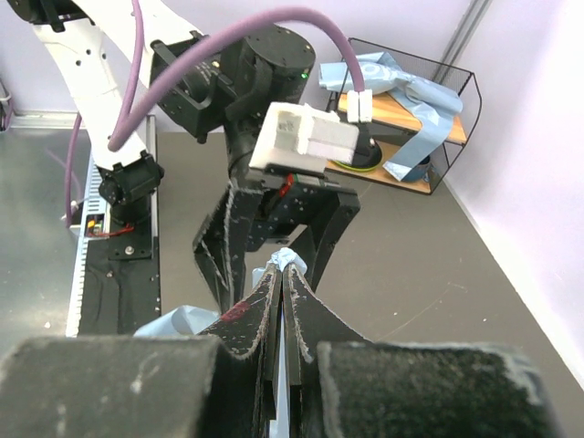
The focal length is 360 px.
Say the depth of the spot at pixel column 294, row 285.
Close to 0.115 m.
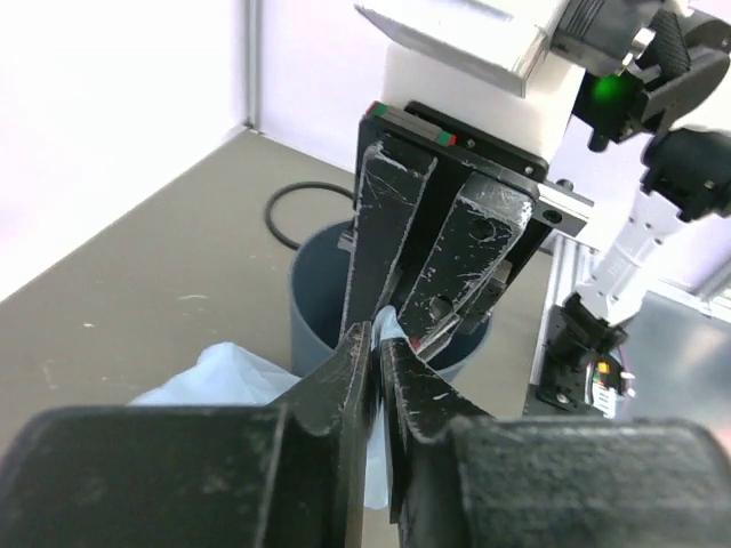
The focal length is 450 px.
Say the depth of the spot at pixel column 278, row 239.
Close to 0.775 m.
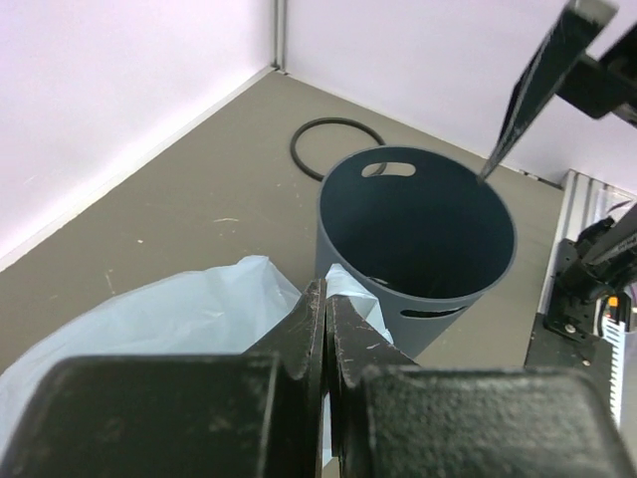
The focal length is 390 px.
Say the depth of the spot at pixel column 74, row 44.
Close to 0.536 m.
